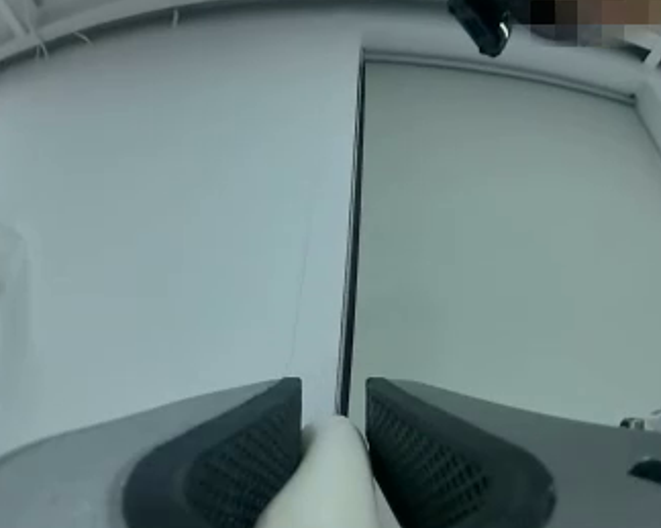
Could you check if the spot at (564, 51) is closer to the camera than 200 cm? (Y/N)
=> Y
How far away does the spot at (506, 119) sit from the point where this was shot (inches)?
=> About 43.9 in.
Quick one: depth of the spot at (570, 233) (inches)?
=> About 35.5 in from the camera.
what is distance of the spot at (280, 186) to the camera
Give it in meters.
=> The camera is 0.815 m from the spot at (280, 186).
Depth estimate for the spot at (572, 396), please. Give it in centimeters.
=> The depth is 71.1 cm.
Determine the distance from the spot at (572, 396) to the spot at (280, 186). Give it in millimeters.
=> It comes to 1015 mm.
